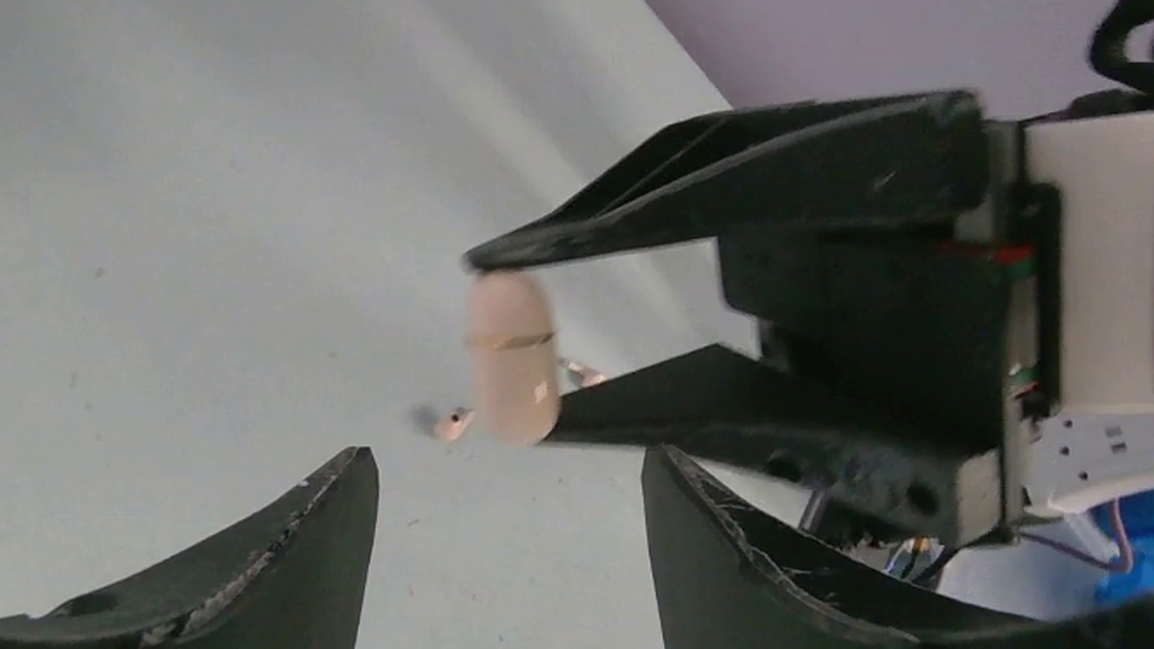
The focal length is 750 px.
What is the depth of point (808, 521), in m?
0.592
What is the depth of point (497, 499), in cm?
46.1
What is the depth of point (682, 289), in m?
0.618
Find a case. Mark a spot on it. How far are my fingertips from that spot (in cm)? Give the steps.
Where the fingertips would meet: pixel (507, 461), depth ≈ 14.9 cm
Case: pixel (509, 360), depth ≈ 18.4 cm
Ahead = object depth - fingertip depth = 18.4 - 14.9 = 3.5 cm
Right of the fingertips ≈ 0.0 cm
Down from the fingertips ≈ -2.0 cm
Total distance = sqrt(ahead^2 + right^2 + down^2) = sqrt(3.5^2 + 0.0^2 + (-2.0)^2) = 4.0 cm
